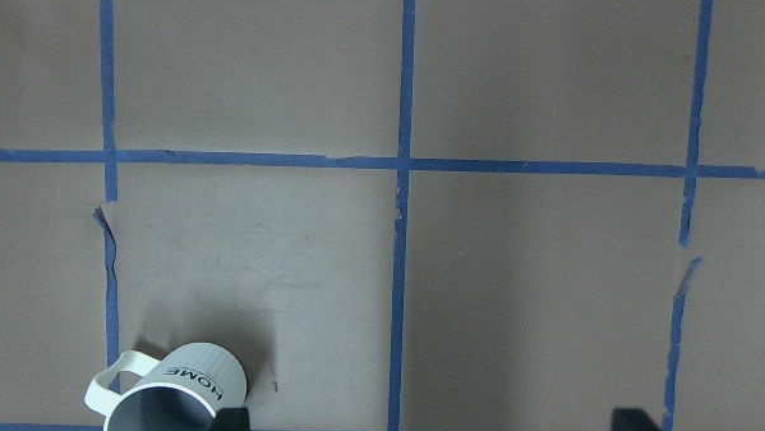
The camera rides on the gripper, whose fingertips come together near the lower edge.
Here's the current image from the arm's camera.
[request] In this image, is the cup less than 20 cm from the tips of the fingers?
[reply] no
